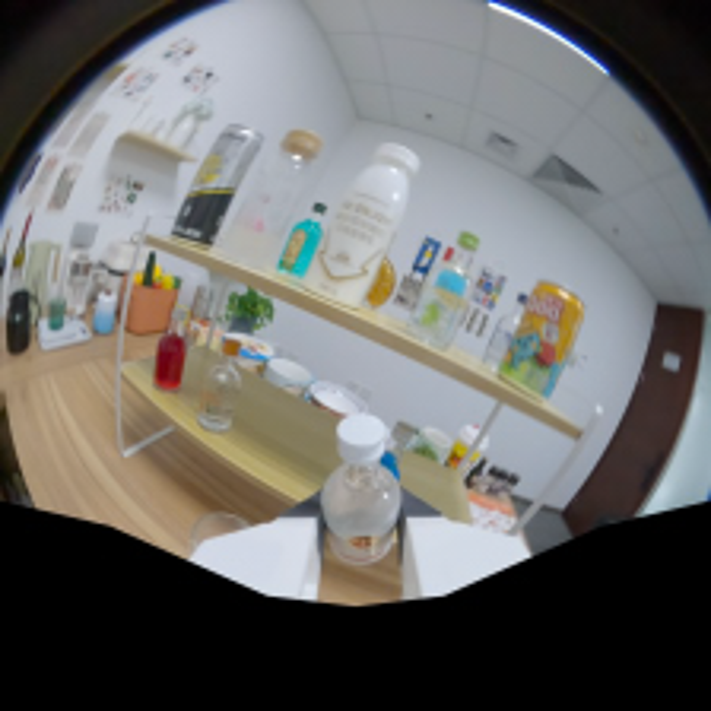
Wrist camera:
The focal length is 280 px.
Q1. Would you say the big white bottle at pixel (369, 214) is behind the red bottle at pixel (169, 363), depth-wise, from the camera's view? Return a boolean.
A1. false

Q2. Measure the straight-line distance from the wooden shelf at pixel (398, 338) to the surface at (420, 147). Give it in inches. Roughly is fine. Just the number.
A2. 92

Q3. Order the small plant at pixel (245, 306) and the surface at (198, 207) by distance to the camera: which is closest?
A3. surface at (198, 207)

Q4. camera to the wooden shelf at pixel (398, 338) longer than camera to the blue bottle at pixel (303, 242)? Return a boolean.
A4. false

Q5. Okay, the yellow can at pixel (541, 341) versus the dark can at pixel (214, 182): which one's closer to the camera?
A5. yellow can

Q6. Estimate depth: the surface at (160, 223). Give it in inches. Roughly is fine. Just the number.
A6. 33

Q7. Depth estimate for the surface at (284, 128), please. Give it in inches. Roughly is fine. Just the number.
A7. 45

